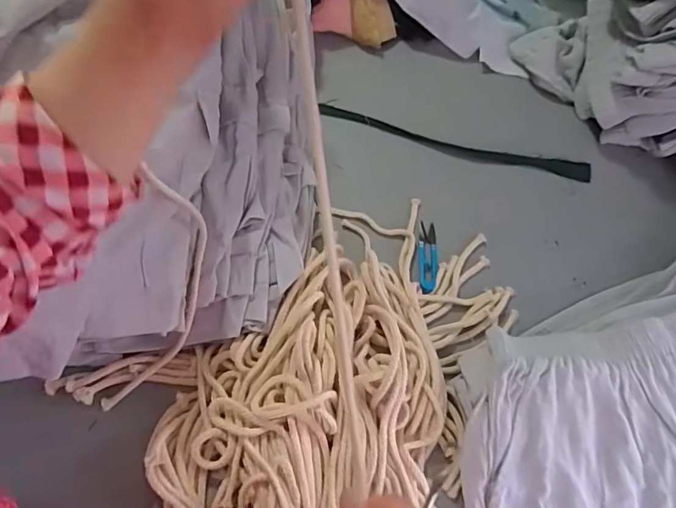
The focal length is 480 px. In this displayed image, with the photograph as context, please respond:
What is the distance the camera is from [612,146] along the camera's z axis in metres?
0.705

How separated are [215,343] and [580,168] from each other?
549 mm

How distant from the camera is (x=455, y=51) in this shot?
0.773m

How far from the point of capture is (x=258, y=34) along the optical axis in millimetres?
563

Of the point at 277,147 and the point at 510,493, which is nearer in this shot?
the point at 510,493

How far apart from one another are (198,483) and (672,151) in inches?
28.35

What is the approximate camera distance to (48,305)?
350mm

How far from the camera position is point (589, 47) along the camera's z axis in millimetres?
756

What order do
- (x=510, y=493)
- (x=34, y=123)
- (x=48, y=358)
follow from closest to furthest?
1. (x=34, y=123)
2. (x=48, y=358)
3. (x=510, y=493)

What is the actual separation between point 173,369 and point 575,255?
50.4 cm

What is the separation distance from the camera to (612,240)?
2.061 feet

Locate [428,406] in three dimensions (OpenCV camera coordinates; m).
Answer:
(0.091, 0.154, 0.488)

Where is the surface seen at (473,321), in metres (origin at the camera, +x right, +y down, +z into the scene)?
(0.155, 0.077, 0.549)

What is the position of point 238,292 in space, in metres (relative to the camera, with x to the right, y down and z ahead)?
(-0.101, 0.039, 0.488)

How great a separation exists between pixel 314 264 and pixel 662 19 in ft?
1.750

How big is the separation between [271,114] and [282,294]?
210mm

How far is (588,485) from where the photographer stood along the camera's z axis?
45.9cm

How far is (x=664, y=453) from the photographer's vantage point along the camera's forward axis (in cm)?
47.2

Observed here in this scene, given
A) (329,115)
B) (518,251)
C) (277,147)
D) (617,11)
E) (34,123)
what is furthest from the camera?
(617,11)

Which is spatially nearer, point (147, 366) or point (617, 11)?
point (147, 366)

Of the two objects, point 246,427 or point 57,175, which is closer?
point 57,175

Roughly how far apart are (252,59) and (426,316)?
361 millimetres

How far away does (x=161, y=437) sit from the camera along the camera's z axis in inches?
17.85
